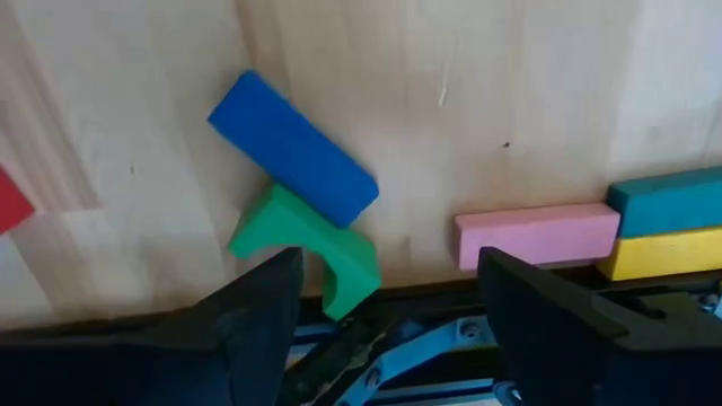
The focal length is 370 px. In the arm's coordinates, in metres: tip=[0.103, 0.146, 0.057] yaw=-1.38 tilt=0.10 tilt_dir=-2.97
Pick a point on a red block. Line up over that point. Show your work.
Red block: at (11, 203)
Where the gripper would land: (385, 178)
Offset right in the picture: about -0.160 m
Offset up in the picture: about -0.004 m
Picture right, in the arm's axes = (cos(yaw), sin(yaw)) = (cos(-1.38), sin(-1.38)) = (0.190, -0.982)
Picture up, in the arm's axes = (-sin(yaw), cos(yaw)) = (0.982, 0.190)
Move = offset right * picture right + offset up * picture up = -0.160 * (0.190, -0.982) + (-0.004) * (0.982, 0.190) = (-0.034, 0.156) m
Goal = tip + move = (0.103, 0.146) + (-0.034, 0.156) = (0.069, 0.302) m
Length of the move = sqrt((-0.034)^2 + 0.156^2) = 0.160 m
Lined up already (within 0.02 m)? 0.160 >= 0.02, so no
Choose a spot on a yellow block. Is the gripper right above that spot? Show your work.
Yellow block: at (666, 254)
Where the gripper would land: (385, 178)
Offset right in the picture: about 0.142 m
Offset up in the picture: about -0.038 m
Picture right, in the arm's axes = (cos(yaw), sin(yaw)) = (cos(-1.38), sin(-1.38)) = (0.190, -0.982)
Picture up, in the arm's axes = (-sin(yaw), cos(yaw)) = (0.982, 0.190)
Move = offset right * picture right + offset up * picture up = 0.142 * (0.190, -0.982) + (-0.038) * (0.982, 0.190) = (-0.010, -0.147) m
Goal = tip + move = (0.103, 0.146) + (-0.010, -0.147) = (0.093, -0.001) m
Length of the move = sqrt((-0.010)^2 + (-0.147)^2) = 0.147 m
Lined up (within 0.02 m)? 0.147 >= 0.02, so no
